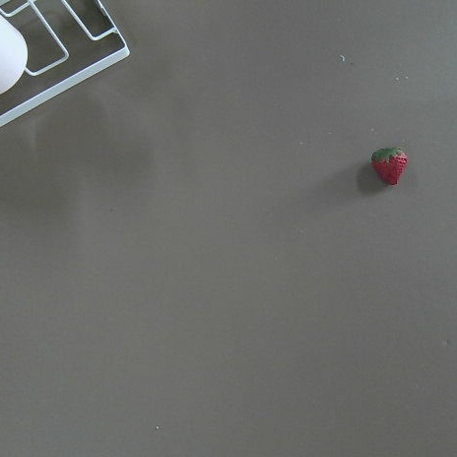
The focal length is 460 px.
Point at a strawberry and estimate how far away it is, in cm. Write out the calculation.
Location: (390, 162)
Edges: (372, 155), (403, 170)
Size in pixels = √((403 − 372)² + (170 − 155)²) = 34 px
True size ≈ 3.2 cm
Depth = focal length × true size ÷ size in pixels = 460 × 3.2 ÷ 34 = 43.3 cm
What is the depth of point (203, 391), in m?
0.417
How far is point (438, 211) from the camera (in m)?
0.450
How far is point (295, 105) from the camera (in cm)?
47.2
